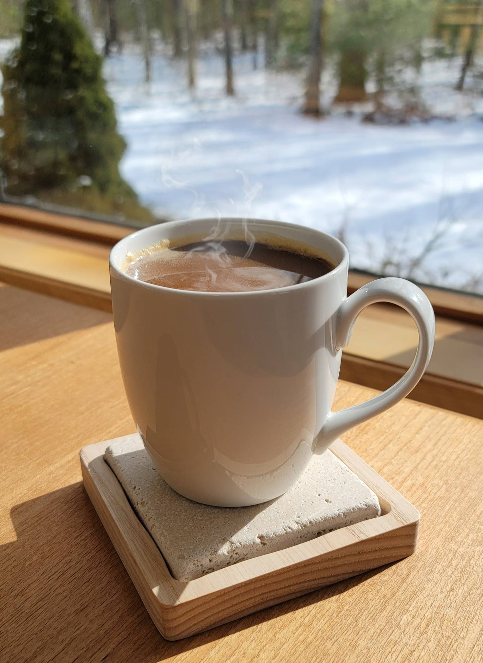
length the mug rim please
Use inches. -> Approx. 4 in.
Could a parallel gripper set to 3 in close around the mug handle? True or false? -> True.
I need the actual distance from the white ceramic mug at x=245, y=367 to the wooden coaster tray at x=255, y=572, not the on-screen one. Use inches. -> Approx. 3 in.
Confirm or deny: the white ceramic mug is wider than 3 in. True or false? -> True.
